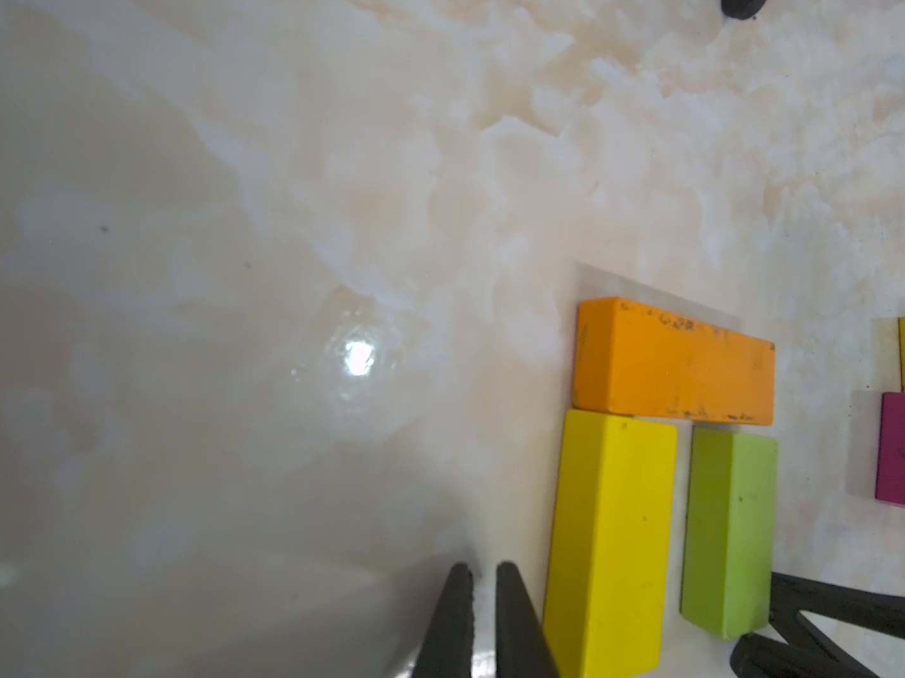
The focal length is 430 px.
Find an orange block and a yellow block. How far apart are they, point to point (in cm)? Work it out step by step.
Orange block: at (664, 366), depth ≈ 11.9 cm
Yellow block: at (604, 602), depth ≈ 10.3 cm
Gap across the image ≈ 5.7 cm
Depth gap = 11.9 - 10.3 = 1.6 cm
Straight-line distance = √(gap across the image² + depth gap²) = √(5.7² + 1.6²) = 5.9 cm
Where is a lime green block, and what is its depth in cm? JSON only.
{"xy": [731, 490], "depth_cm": 13.5}
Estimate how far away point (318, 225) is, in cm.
8.3
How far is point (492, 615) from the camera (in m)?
0.103
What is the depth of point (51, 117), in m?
0.063
